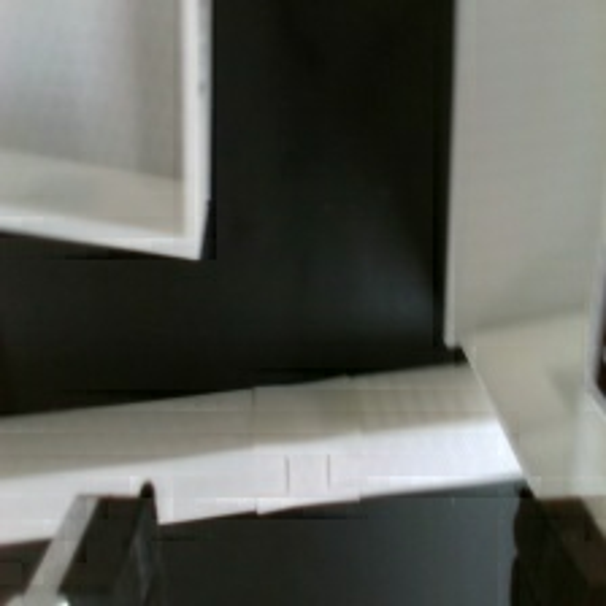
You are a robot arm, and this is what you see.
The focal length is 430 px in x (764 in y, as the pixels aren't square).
Operator: depth of pixel 47,266
(in centimeters)
Robot: 19.5 cm
Operator: How far back from the lens is pixel 509,223 (centimeters)?
Robot: 22.2 cm
Operator: How much distance separates the camera from pixel 485,439 (centimeters)?
Robot: 21.8 cm
Operator: How far apart are pixel 274,296 and pixel 17,450 in real space, point to point (centimeters)?
Robot: 12.8 cm
Operator: Of pixel 293,542 and pixel 17,450, is the latter farther from the camera? Yes or no?
Robot: no
Operator: Which is further into the scene, pixel 131,125 or pixel 274,296?
Robot: pixel 274,296
